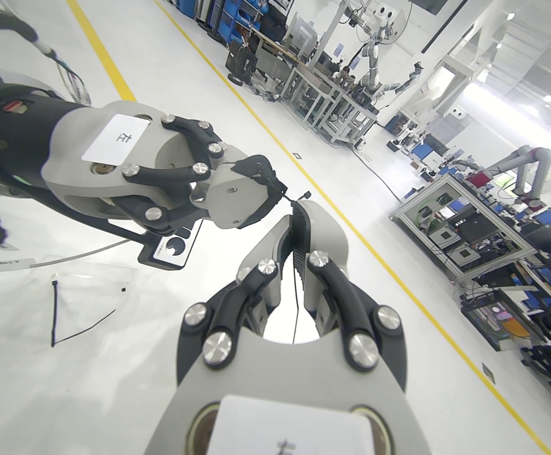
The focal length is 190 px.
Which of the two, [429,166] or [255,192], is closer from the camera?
[255,192]

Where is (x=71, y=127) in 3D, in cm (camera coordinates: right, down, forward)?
(-12.3, -4.7, 10.6)

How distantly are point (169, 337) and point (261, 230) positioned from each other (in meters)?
0.274

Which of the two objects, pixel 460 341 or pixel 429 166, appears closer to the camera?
pixel 460 341

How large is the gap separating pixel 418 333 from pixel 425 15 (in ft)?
21.646

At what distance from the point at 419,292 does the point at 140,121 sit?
2.549m

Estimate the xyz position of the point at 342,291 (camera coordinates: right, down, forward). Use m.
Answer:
(0.019, 0.030, 0.074)

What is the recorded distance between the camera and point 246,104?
274.3 cm

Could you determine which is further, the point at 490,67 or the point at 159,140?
the point at 490,67

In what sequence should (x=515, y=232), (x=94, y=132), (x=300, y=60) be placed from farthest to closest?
(x=300, y=60) → (x=515, y=232) → (x=94, y=132)

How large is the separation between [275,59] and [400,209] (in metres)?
3.371

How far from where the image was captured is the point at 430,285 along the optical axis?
7.392 ft

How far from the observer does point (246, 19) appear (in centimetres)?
382.7

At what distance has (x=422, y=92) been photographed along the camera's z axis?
5202mm

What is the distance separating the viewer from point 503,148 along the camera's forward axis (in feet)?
13.959

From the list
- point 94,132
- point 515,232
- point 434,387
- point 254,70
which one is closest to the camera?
point 94,132

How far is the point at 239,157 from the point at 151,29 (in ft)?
13.090

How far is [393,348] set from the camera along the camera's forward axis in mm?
60

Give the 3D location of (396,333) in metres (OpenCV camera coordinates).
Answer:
(0.034, 0.040, 0.063)

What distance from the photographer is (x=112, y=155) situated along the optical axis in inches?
4.19

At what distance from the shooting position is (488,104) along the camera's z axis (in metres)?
4.518

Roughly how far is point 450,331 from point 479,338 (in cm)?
56.4

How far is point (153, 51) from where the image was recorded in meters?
2.256
